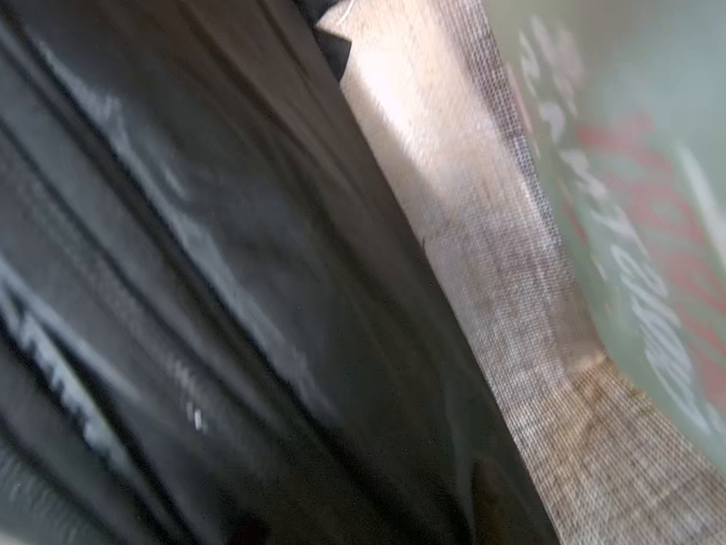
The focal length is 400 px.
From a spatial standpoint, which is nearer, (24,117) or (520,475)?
(24,117)

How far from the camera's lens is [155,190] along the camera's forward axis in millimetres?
85

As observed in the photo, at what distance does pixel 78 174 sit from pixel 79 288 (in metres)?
0.020

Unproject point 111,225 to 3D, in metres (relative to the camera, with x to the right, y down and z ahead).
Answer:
(-0.048, -0.009, 0.082)

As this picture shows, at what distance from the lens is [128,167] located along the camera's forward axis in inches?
3.28

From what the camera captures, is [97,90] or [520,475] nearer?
[97,90]

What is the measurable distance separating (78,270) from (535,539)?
0.308 feet

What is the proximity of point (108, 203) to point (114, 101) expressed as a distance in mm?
19

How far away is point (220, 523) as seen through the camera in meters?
0.082

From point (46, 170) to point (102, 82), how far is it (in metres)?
0.019

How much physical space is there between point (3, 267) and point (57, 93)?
0.031 meters

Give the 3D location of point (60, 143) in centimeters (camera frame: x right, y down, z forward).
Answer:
(-5.5, -2.2, 7.7)

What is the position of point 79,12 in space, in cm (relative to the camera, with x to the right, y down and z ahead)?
(-5.4, -4.7, 8.0)

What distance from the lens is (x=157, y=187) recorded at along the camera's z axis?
0.086 metres

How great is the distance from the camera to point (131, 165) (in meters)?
0.083

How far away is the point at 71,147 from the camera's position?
78 millimetres

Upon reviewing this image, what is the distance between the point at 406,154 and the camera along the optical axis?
25.5 cm

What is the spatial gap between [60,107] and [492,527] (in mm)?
109

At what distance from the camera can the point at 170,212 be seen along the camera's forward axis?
0.284 ft

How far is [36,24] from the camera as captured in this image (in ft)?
0.248
